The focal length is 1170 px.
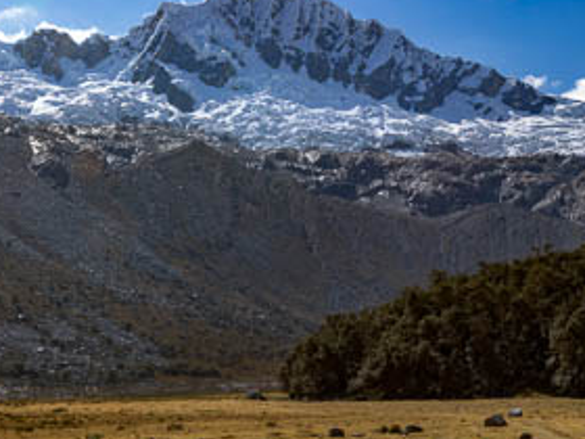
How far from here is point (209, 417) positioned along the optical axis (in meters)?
64.9

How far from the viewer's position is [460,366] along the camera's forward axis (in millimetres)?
82999

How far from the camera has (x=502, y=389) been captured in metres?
80.1

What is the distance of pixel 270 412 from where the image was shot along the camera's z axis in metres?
66.6
